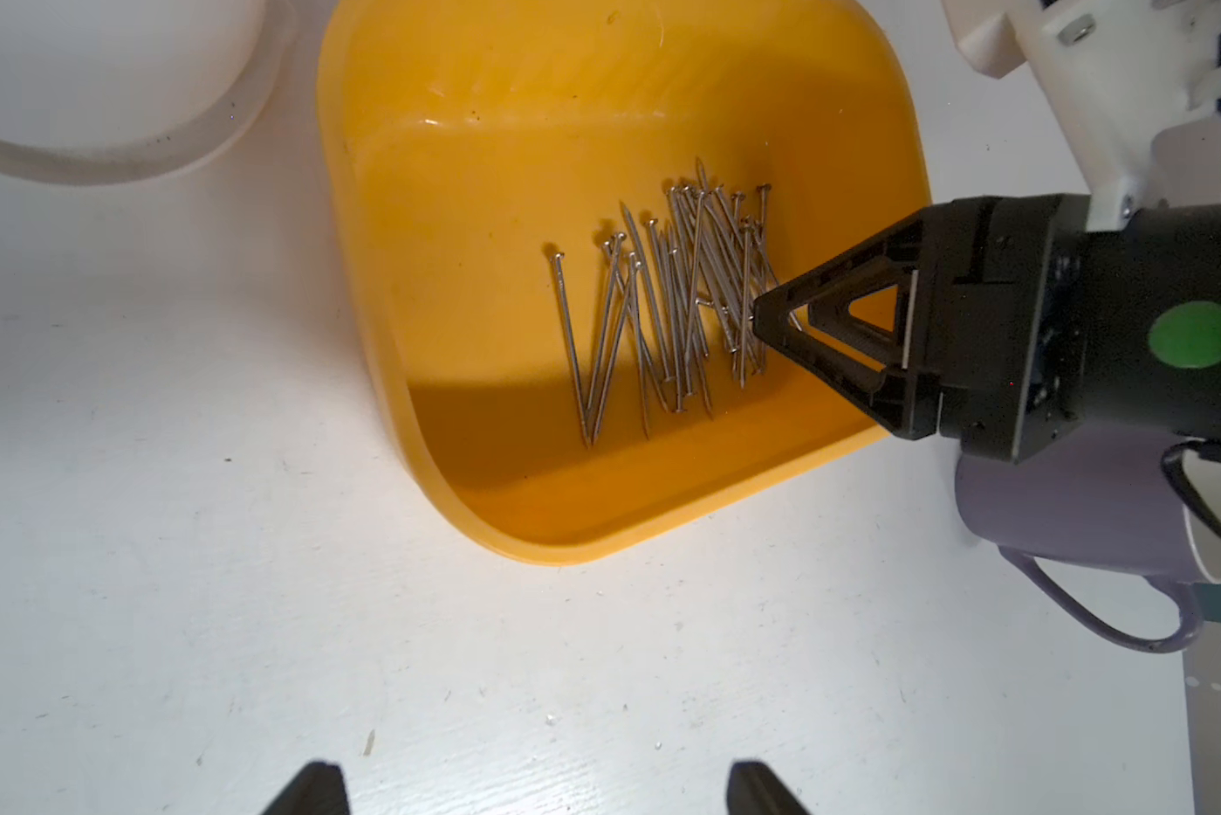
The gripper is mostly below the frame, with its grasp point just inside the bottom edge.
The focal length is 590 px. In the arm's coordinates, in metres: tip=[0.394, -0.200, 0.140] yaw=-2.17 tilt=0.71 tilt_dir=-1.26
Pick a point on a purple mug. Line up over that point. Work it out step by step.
Purple mug: pixel (1085, 507)
Spot straight below the gripper: (377, 634)
Offset right in the picture ≈ 0.346 m
Offset up in the picture ≈ 0.039 m
Picture right, in the arm's axes = (cos(yaw), sin(yaw)) = (cos(-2.17), sin(-2.17)) = (-0.564, -0.826)
Picture up, in the arm's axes = (-sin(yaw), cos(yaw)) = (0.826, -0.564)
Move = offset right × picture right + offset up × picture up = 0.346 × (-0.564, -0.826) + 0.039 × (0.826, -0.564) = (-0.163, -0.308) m
Goal = tip + move = (0.394, -0.200) + (-0.163, -0.308) = (0.231, -0.508) m
Length of the move = √((-0.163)² + (-0.308)²) = 0.348 m
Lined up before moving (within 0.02 m)? 0.348 ≥ 0.02, so no
